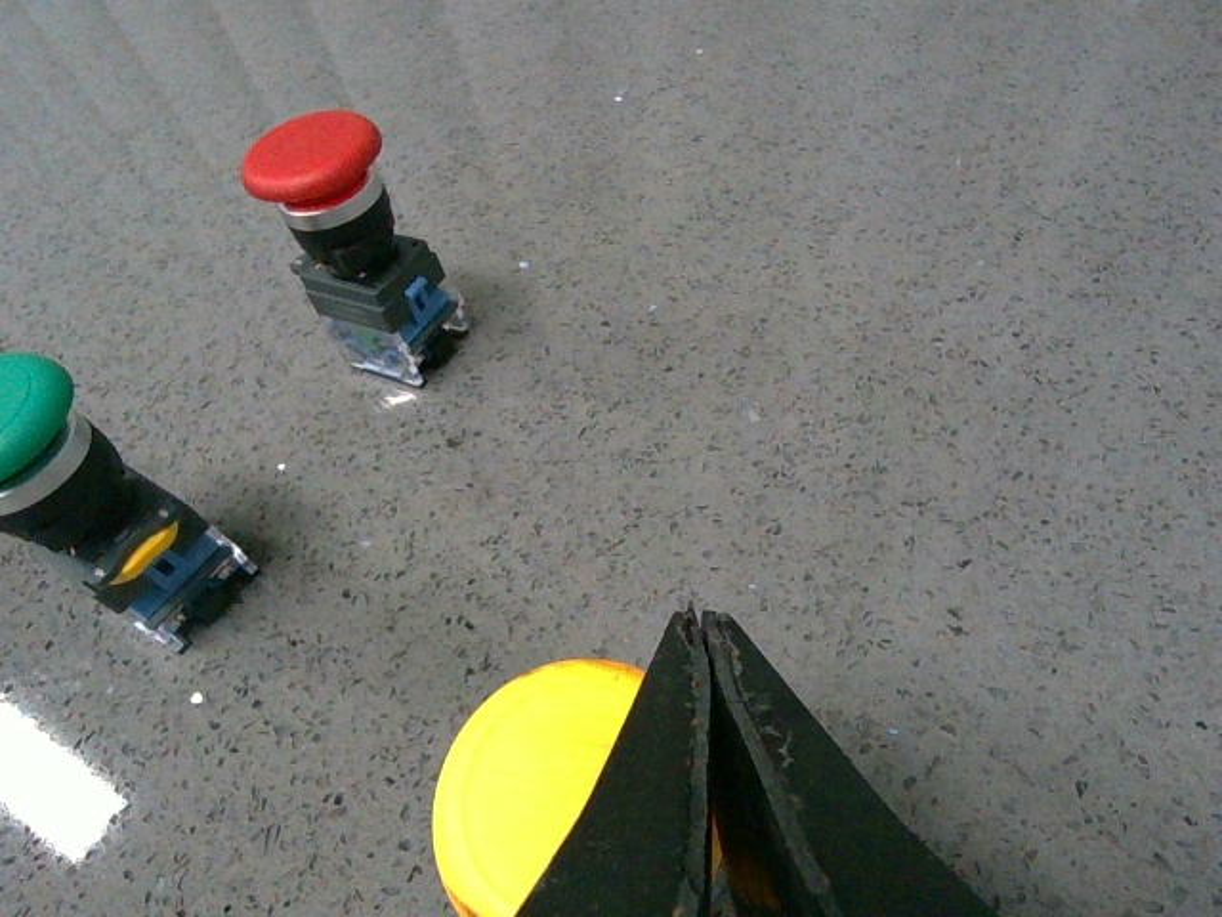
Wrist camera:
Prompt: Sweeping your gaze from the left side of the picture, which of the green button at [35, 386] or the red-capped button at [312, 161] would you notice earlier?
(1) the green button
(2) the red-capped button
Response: (1) the green button

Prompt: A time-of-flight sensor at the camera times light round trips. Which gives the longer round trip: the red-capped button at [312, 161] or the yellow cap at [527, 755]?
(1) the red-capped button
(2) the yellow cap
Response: (1) the red-capped button

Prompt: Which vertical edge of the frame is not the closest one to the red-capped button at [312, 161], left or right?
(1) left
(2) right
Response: (2) right

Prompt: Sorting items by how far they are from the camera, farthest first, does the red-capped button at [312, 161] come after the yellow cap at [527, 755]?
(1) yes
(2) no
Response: (2) no

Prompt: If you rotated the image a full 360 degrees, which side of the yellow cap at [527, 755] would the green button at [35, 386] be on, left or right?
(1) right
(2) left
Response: (2) left

